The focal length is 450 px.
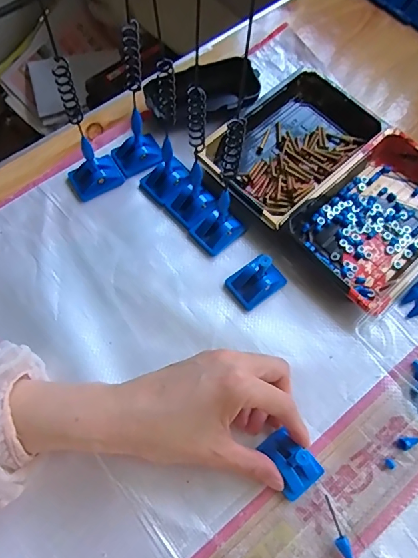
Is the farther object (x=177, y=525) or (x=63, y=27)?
(x=63, y=27)

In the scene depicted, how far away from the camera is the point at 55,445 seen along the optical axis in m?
0.282

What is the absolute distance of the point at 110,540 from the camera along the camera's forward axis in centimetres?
30.1

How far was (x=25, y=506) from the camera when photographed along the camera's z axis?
311 mm

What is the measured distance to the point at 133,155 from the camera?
0.421 m

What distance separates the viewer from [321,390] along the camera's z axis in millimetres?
358

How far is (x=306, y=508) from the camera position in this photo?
321 mm

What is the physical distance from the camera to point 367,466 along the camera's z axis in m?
0.335

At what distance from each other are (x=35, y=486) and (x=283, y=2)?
1.842 ft

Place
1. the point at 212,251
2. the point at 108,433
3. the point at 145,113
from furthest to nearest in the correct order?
the point at 145,113 > the point at 212,251 > the point at 108,433

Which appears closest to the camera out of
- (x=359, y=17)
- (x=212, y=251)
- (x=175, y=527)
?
(x=175, y=527)

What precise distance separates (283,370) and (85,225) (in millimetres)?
216

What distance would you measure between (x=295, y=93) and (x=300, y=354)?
279mm

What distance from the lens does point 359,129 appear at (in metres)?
0.454

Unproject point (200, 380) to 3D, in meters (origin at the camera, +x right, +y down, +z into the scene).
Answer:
(-0.006, 0.067, 0.290)

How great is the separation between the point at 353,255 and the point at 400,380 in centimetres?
11.3

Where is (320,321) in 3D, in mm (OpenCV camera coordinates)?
(94, 36, 381)

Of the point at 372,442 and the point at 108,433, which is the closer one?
the point at 108,433

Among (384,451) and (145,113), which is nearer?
(384,451)

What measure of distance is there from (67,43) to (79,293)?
0.944m

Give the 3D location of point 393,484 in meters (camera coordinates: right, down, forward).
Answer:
(0.136, 0.152, 0.330)

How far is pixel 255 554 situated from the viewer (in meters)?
0.305

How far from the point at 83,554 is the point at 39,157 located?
34.2 centimetres
